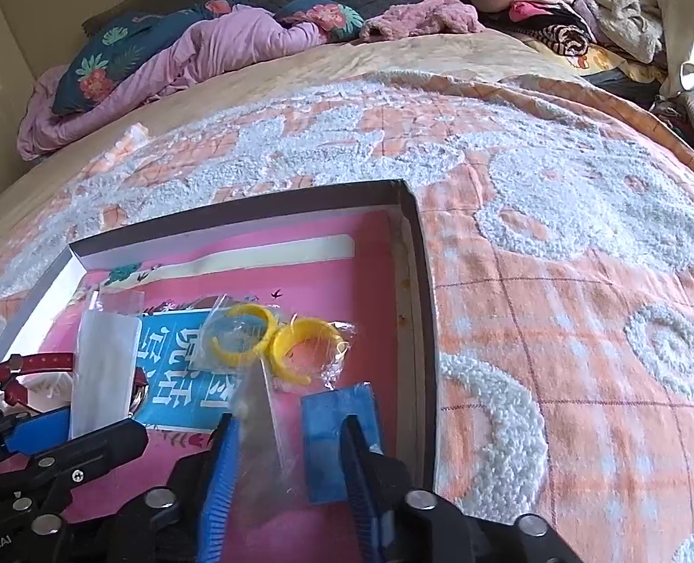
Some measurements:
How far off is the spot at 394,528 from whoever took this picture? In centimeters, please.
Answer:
6.8
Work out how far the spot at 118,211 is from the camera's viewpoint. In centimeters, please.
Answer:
39.2
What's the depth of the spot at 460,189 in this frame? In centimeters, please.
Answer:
29.5
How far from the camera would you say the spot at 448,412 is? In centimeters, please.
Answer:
15.7
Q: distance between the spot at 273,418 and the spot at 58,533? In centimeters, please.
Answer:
10.6
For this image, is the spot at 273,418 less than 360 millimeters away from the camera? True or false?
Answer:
True
